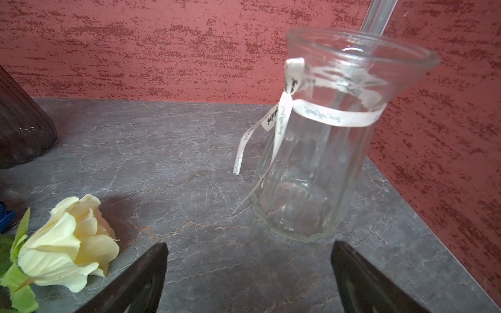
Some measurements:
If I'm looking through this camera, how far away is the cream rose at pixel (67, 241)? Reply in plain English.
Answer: I'd say 12.9 centimetres.
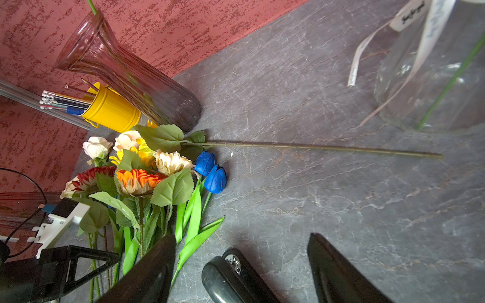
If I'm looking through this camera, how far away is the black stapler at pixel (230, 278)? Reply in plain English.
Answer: I'd say 18.7 centimetres.
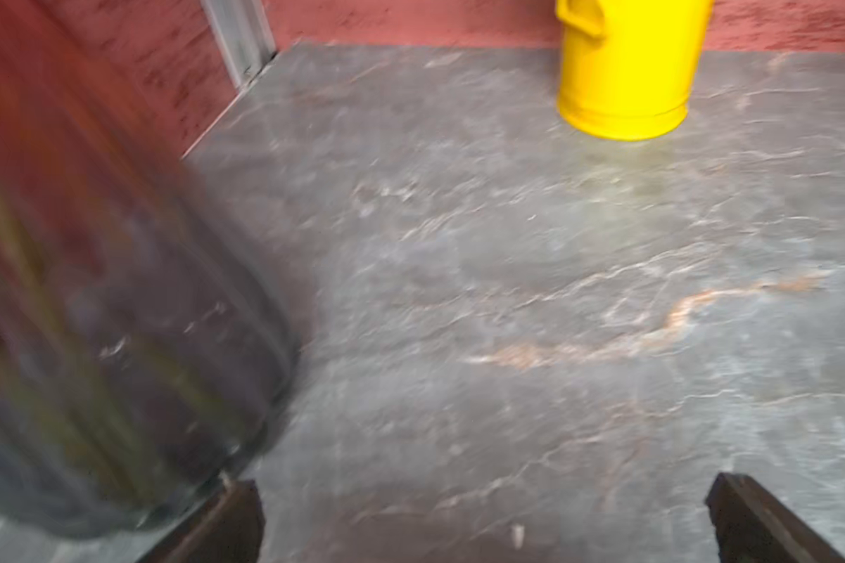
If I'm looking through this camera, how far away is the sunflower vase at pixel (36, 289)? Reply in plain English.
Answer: I'd say 11.4 centimetres.
